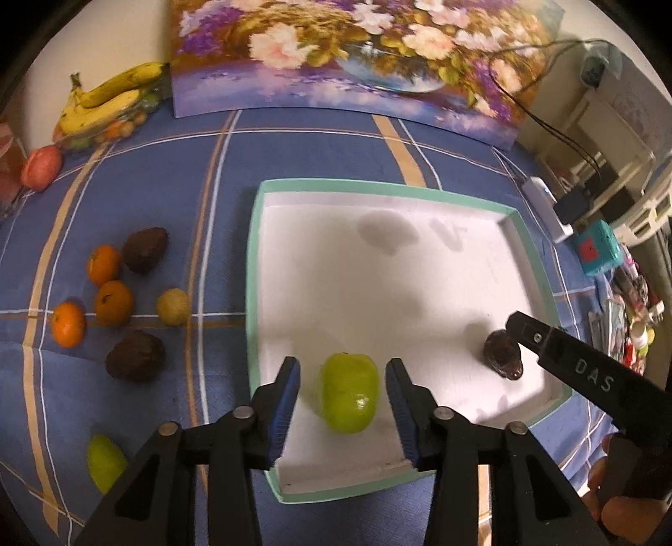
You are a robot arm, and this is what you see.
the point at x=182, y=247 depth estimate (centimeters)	18.9
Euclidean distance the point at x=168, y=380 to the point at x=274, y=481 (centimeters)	10.4
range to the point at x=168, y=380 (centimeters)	15.1
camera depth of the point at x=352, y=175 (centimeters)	24.6
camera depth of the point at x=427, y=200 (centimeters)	23.9
